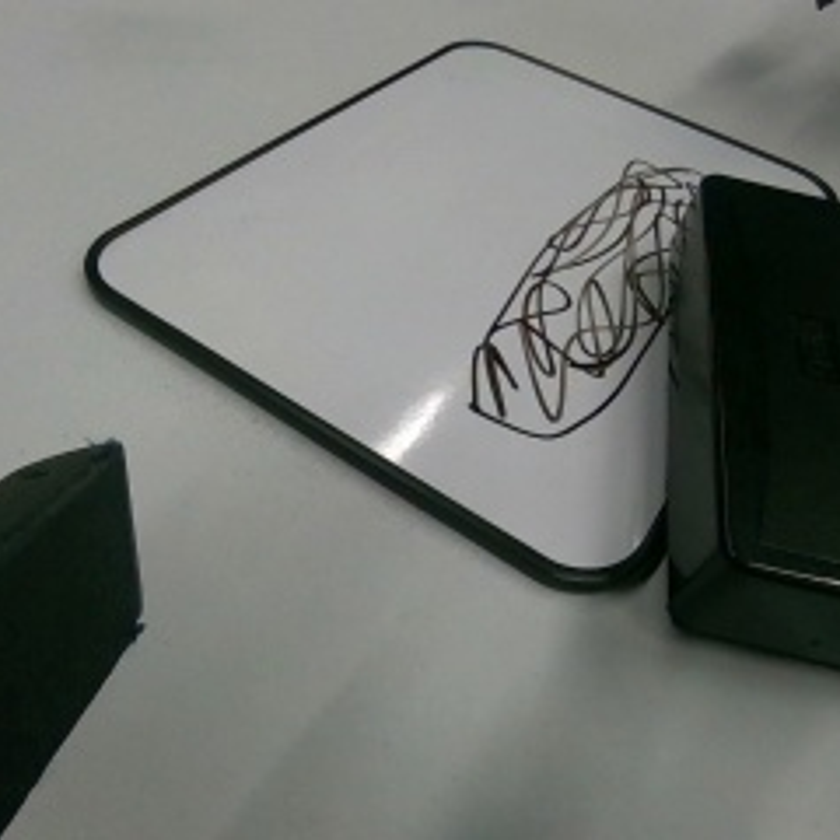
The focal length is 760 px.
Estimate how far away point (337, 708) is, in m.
0.131
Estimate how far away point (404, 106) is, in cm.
26.9
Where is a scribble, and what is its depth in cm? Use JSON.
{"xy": [575, 330], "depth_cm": 20.0}
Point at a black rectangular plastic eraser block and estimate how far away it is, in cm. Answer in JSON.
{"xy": [799, 397], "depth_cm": 15.0}
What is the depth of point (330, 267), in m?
0.206
